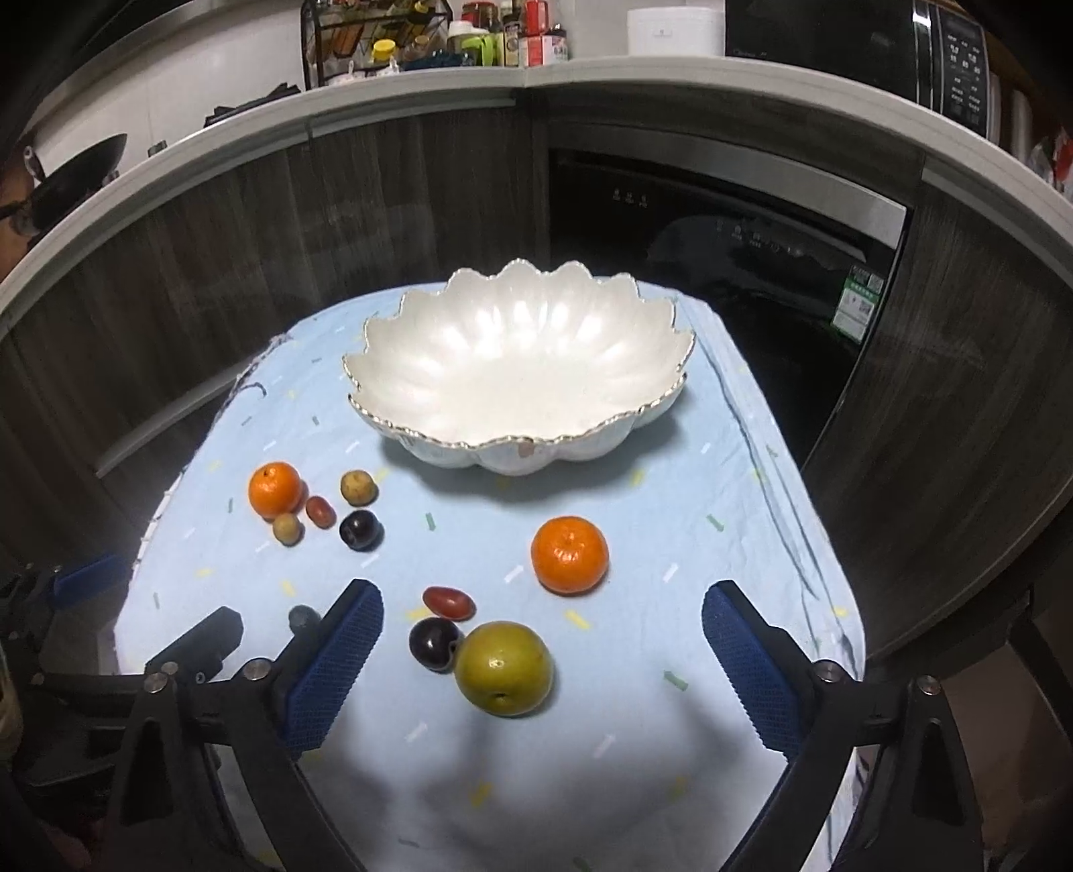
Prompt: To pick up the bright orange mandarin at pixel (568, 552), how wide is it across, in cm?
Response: The bright orange mandarin at pixel (568, 552) measures 4.3 cm across.

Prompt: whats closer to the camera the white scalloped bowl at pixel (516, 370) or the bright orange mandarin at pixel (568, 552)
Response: In this photo, of the white scalloped bowl at pixel (516, 370) and the bright orange mandarin at pixel (568, 552), the one closer to the camera is the bright orange mandarin.

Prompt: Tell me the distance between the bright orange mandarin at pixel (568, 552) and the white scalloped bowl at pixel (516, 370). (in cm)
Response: distance from the bright orange mandarin at pixel (568, 552) to the white scalloped bowl at pixel (516, 370) is roughly 21.3 cm

